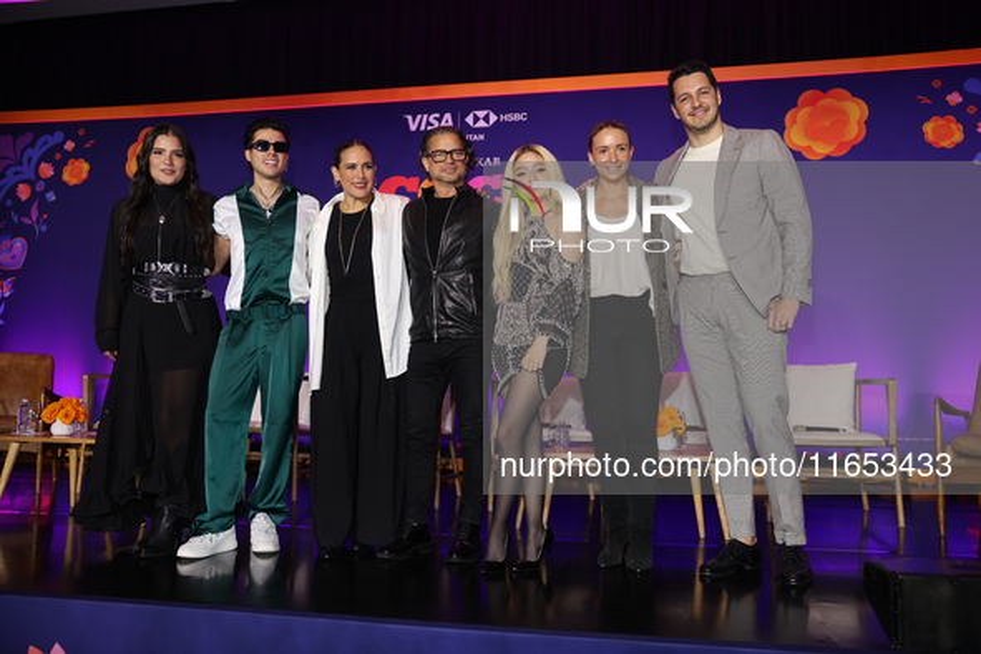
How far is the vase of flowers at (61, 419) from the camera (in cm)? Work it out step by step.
Edge pixels: (41, 417), (87, 417)
True size ≈ 27.1 cm
Size in pixels = 87 - 41 = 46 px
Focal length ≈ 850 px
Distance = focal length × true size / size in pixels = 850 × 27.1 / 46 = 500.8 cm
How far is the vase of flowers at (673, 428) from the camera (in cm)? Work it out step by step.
Edge pixels: (670, 405), (670, 450)
True size ≈ 22.1 cm
Size in pixels = 450 - 405 = 45 px
Distance = focal length × true size / size in pixels = 850 × 22.1 / 45 = 417.4 cm
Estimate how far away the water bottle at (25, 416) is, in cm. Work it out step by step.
Edge pixels: (26, 398), (24, 435)
True size ≈ 22.0 cm
Size in pixels = √((26 - 24)² + (435 - 398)²) = 37 px
Distance = focal length × true size / size in pixels = 850 × 22.0 / 37 = 505.4 cm
